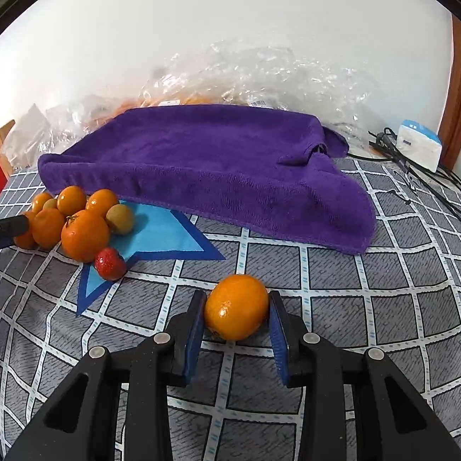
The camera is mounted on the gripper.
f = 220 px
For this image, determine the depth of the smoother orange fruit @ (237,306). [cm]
9.7

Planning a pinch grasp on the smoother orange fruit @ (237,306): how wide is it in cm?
2.9

